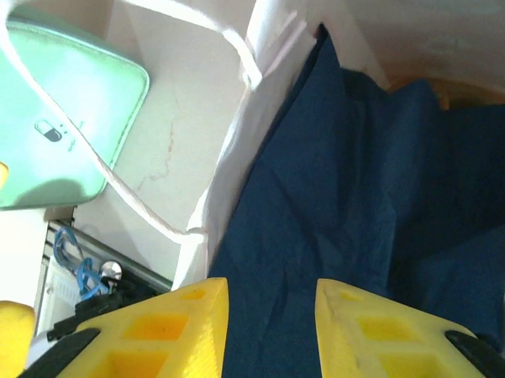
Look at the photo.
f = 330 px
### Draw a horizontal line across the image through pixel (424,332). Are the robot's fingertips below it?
no

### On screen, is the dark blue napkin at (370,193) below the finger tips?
no

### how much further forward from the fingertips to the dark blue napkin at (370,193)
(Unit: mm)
116 millimetres

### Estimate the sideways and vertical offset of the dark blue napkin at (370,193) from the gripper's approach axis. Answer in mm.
64 millimetres to the right; 33 millimetres down

